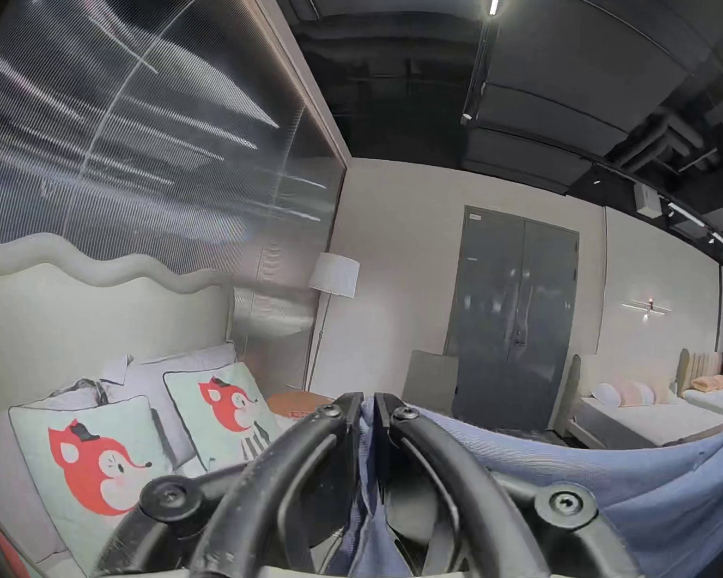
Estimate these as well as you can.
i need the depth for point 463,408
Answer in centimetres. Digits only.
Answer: 244
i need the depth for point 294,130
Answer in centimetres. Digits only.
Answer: 166
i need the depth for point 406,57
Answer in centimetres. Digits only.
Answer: 188
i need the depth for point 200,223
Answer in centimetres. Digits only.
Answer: 105
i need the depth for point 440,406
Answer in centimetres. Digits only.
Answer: 171
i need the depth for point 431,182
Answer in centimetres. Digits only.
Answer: 266
